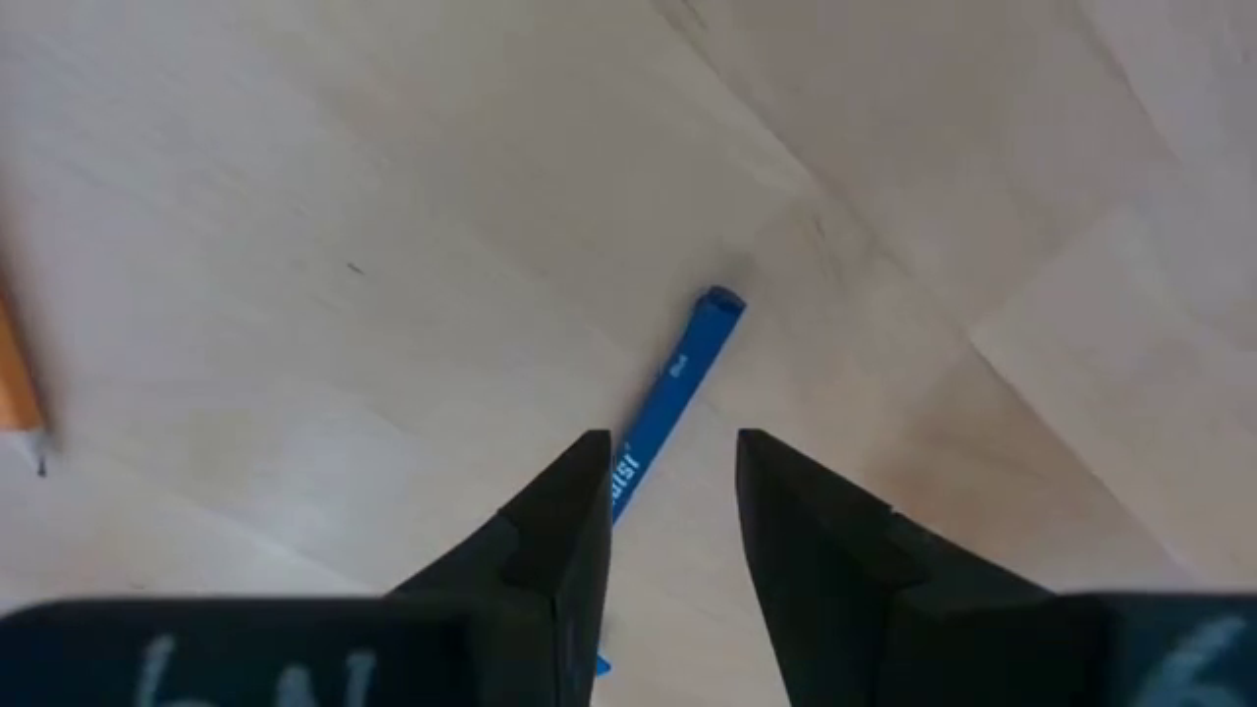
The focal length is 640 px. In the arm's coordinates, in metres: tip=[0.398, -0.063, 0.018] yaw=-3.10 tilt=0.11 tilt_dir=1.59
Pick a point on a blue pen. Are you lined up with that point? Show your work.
Blue pen: at (660, 395)
Spot straight below the gripper: (682, 391)
Error right in the picture ≈ -0.004 m
Error up in the picture ≈ -0.001 m
Picture right, in the arm's axes = (cos(yaw), sin(yaw)) = (cos(-3.10), sin(-3.10)) = (-0.999, -0.042)
Picture up, in the arm's axes = (-sin(yaw), cos(yaw)) = (0.042, -0.999)
Move = error right × picture right + error up × picture up = -0.004 × (-0.999, -0.042) + (-0.001) × (0.042, -0.999) = (0.004, 0.001) m
New position = tip + move = (0.398, -0.063) + (0.004, 0.001) = (0.402, -0.062) m
Length of the move = √(0.004² + 0.001²) = 0.004 m
Lined up (within 0.02 m)? 0.004 < 0.02, so yes
